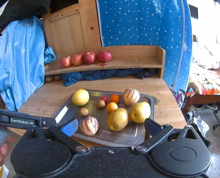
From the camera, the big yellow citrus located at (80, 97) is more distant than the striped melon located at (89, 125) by 10.2 cm.
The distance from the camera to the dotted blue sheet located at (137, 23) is 39.9 cm.
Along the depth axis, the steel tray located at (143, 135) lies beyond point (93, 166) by 19.4 cm.
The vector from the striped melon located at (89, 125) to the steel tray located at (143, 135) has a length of 13.6 cm.
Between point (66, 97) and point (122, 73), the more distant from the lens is point (122, 73).
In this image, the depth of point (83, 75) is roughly 49.0 cm.
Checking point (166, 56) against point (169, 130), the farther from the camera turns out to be point (166, 56).
